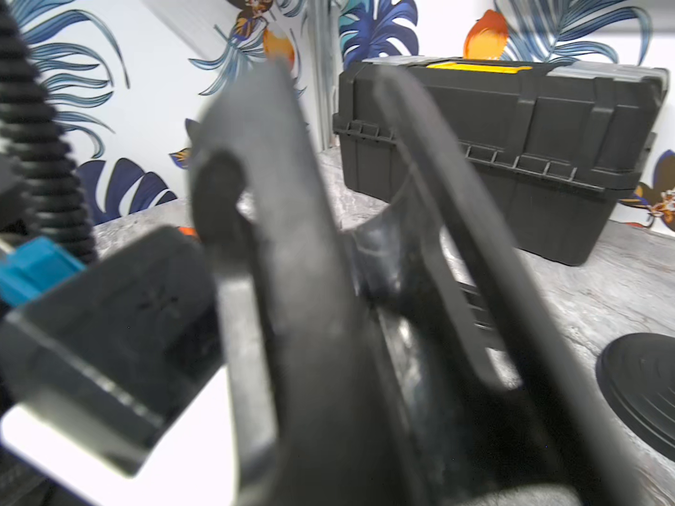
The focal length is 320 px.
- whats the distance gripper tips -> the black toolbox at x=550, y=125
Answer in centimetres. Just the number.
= 36.7
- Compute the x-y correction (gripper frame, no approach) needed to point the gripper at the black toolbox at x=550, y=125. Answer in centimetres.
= 19.0 to the right, 7.3 up
